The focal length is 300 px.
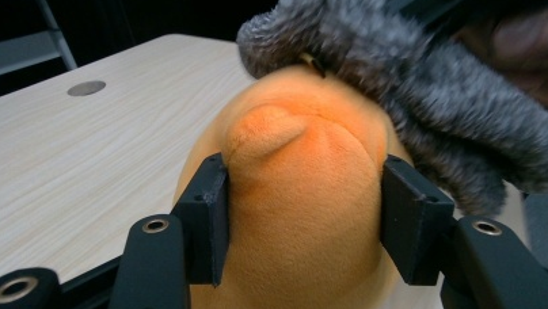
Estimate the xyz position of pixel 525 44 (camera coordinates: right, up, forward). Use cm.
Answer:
(11.1, 4.9, 12.8)

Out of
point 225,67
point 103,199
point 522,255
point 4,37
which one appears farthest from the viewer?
point 4,37

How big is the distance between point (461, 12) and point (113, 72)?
47.6cm

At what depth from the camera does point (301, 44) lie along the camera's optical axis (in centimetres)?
11.6

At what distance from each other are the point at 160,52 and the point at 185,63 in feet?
0.27

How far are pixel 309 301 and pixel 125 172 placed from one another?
9.65 inches

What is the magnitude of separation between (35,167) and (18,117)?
0.12 metres

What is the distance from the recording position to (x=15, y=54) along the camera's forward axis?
153.1 centimetres

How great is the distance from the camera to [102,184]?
0.26 metres

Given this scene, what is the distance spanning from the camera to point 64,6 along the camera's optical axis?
1610mm

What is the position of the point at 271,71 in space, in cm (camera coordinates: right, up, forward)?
(-0.1, 3.6, 12.6)

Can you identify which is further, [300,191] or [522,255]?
[300,191]

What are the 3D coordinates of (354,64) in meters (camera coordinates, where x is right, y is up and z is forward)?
(0.030, 0.034, 0.109)

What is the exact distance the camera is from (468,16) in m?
0.12

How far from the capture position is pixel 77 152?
0.975 feet

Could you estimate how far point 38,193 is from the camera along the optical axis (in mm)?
254

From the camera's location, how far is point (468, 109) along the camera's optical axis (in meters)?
0.11

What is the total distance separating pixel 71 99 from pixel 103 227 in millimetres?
251

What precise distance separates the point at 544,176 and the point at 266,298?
0.407 feet

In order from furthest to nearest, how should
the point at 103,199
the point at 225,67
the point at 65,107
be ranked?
the point at 225,67
the point at 65,107
the point at 103,199

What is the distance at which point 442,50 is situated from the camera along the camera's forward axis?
0.379 feet

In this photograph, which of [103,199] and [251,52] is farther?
[103,199]

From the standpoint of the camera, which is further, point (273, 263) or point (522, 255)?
point (273, 263)
